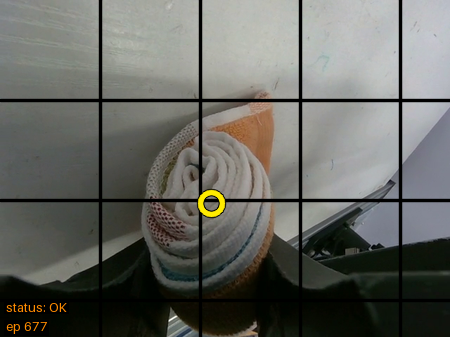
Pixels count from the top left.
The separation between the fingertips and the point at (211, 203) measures 61 mm.
